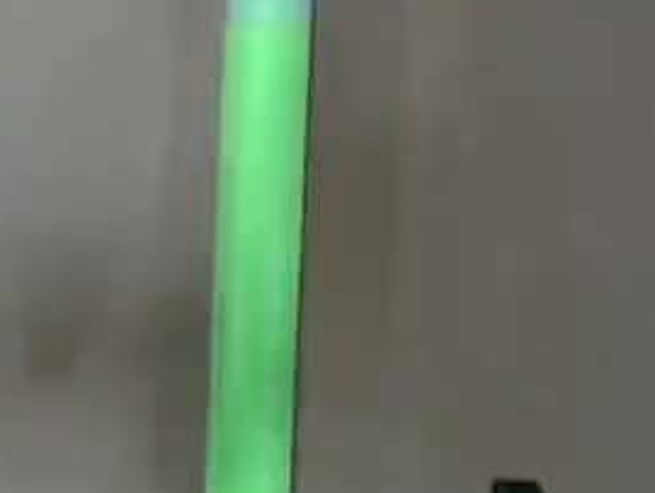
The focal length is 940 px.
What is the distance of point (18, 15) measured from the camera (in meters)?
0.17

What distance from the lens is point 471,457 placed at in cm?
18.6

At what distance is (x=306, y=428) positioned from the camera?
7.23 inches

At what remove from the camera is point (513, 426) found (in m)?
0.19

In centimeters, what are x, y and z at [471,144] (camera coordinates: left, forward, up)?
(-2.7, 17.6, 1.9)

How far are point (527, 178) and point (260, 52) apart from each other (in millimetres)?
55

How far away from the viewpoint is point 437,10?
0.17m

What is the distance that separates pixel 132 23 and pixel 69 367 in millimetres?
66

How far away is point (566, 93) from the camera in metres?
0.18

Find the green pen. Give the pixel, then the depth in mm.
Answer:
(265, 200), 169 mm

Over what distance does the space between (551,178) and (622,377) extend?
0.04 m

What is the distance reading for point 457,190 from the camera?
0.583ft

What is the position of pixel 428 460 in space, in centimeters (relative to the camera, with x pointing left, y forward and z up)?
(-1.9, 18.6, -4.1)

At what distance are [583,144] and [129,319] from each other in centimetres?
9.1

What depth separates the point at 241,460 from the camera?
0.17m
